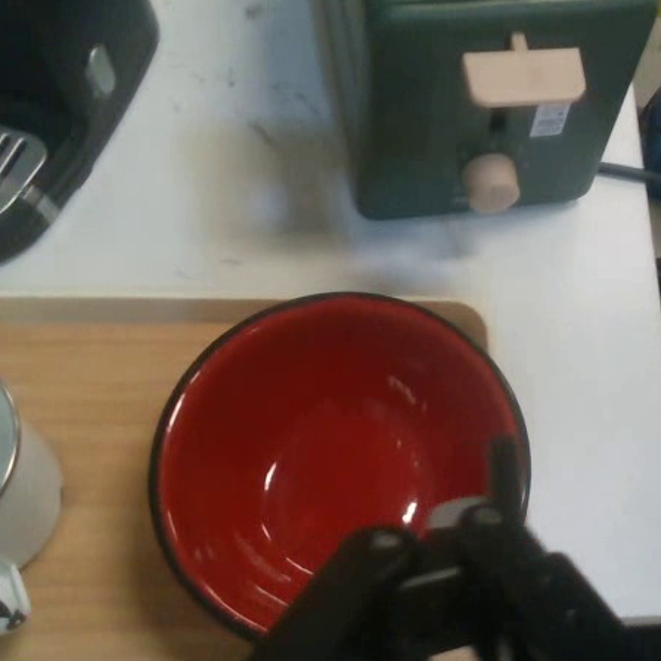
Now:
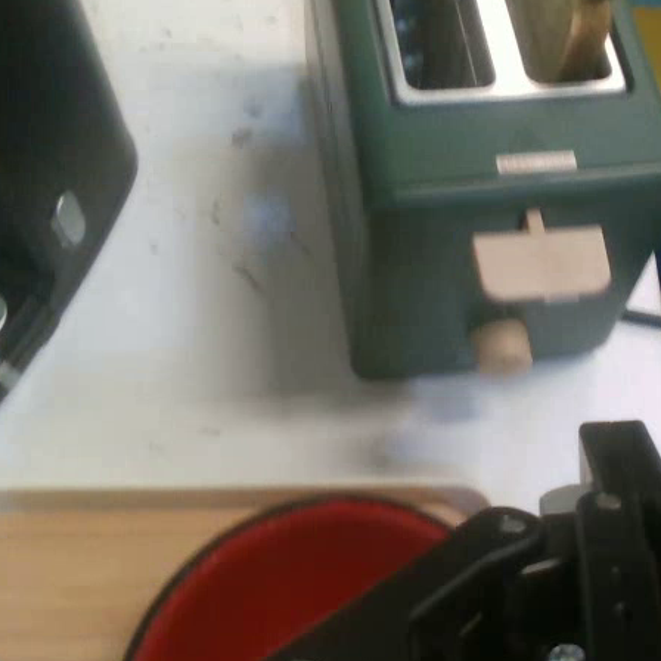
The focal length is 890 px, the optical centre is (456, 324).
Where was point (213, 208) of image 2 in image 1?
[228, 72]
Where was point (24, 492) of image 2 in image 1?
[68, 304]
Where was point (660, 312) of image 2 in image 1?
[639, 166]
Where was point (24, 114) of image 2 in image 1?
out of view
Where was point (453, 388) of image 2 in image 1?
[450, 231]
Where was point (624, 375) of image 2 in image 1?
[606, 222]
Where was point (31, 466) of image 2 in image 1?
[73, 289]
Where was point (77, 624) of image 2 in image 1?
[119, 417]
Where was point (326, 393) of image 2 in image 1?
[335, 233]
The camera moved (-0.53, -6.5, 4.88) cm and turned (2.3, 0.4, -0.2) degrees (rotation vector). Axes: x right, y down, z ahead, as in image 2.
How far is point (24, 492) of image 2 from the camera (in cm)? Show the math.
Match in image 1: (68, 304)
Lens distortion: small
Corrected for the turn = (68, 304) rotated by (-2.3, -0.4, 0.2) degrees = (61, 338)
Disparity in y = 338 - 492 = -154 px
Pixels from centre = 338 - 324 = 14 px
Depth = (focal length · move down - pixels from centre · move ahead) / disparity = (890 · (-6.5) - 14 · 4.88) / (-154) = (-5785 - 68.32) / (-154) = -5853.32 / (-154) = 38.0 cm
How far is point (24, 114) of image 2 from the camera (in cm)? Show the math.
Match in image 1: out of view, so can't triangulate
Depth by eye ≈ 37.7 cm
